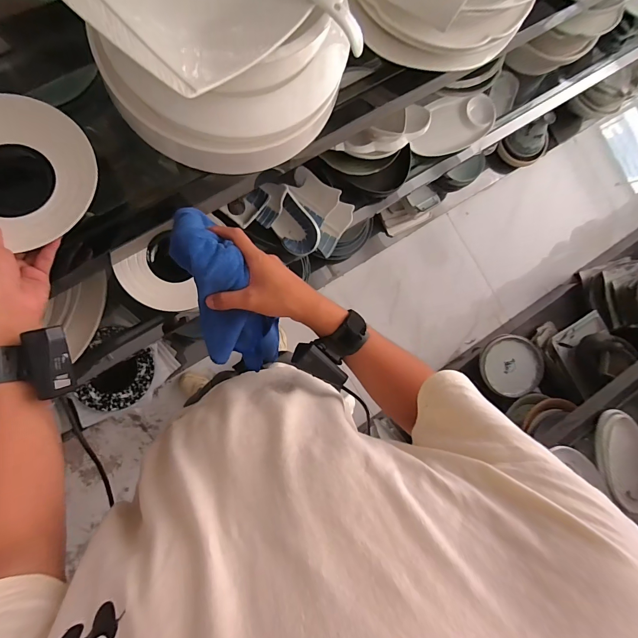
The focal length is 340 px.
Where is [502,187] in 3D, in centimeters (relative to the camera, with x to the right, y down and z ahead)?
(88.1, -63.8, 170.0)

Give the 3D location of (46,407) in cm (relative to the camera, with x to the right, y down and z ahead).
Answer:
(-28.2, 9.1, 32.9)

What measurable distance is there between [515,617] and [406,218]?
4.462 ft

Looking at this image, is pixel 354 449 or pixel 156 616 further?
pixel 354 449

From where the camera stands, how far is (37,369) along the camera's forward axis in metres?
0.312

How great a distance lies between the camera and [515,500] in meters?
0.208

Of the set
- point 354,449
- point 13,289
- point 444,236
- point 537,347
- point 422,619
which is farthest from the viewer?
point 444,236

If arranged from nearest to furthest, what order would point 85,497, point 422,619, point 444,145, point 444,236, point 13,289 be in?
1. point 422,619
2. point 13,289
3. point 444,145
4. point 85,497
5. point 444,236

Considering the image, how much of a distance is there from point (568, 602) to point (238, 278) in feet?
1.128

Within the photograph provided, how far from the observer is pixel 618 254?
168.5 cm

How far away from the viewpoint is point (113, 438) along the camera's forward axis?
4.187ft

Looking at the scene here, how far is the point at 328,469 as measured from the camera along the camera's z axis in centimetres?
24.8

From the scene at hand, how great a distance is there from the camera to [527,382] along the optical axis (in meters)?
1.441

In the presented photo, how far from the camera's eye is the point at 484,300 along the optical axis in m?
1.587

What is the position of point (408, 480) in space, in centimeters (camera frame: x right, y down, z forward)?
(5.9, 10.9, 23.3)

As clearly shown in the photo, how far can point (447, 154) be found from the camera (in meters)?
0.935

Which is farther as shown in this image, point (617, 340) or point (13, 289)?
point (617, 340)

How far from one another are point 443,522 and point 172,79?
0.384 m

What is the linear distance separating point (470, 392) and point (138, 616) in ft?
0.933

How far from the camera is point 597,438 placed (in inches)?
38.67

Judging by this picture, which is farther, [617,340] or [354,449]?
[617,340]

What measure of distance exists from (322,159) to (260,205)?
186mm

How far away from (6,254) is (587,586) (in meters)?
0.527
